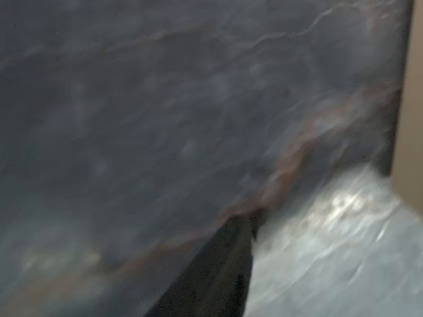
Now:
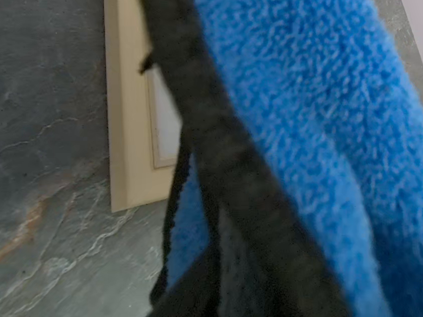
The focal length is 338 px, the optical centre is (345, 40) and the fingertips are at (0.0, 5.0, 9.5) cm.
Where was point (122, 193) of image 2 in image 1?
out of view
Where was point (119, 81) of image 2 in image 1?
out of view
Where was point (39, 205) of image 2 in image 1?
[298, 149]
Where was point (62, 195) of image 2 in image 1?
[329, 140]
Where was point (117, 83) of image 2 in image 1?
out of view
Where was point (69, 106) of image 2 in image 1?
out of view
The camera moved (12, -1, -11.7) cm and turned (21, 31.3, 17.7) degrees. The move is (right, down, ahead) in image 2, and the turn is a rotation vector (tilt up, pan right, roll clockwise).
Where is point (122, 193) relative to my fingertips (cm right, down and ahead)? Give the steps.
In image 1: out of view, so can't triangulate
Depth ≈ 20.4 cm
Right of the camera ≈ -13.5 cm
Down from the camera ≈ 8.7 cm
Offset = (right, down, depth) - fingertips = (-13.5, 8.7, 20.4) - (0.0, 5.0, 9.5) = (-13.5, 3.7, 10.9) cm
Is that point where the fingertips would close? no
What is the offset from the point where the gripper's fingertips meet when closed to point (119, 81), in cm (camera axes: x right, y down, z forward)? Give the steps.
In image 1: out of view, so can't triangulate
Depth ≈ 22.4 cm
Right of the camera ≈ -15.0 cm
Down from the camera ≈ 2.5 cm
Offset = (right, down, depth) - fingertips = (-15.0, 2.5, 22.4) - (0.0, 5.0, 9.5) = (-15.0, -2.5, 12.9) cm
Is that point where the fingertips would close? no
